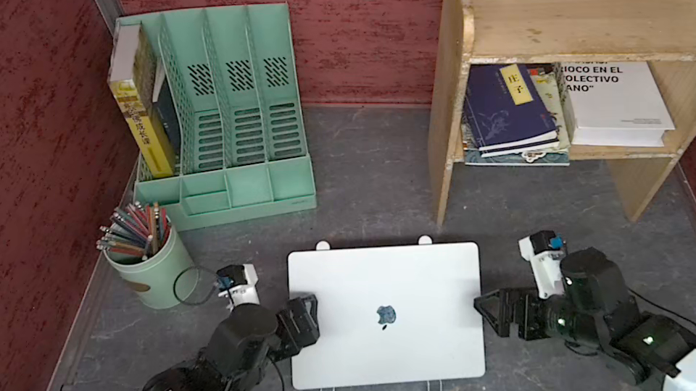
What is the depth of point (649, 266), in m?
0.982
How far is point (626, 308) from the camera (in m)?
0.624
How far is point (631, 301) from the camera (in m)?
0.627
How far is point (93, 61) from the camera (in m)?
1.010
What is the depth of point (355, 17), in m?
1.076
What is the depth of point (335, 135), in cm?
117.9
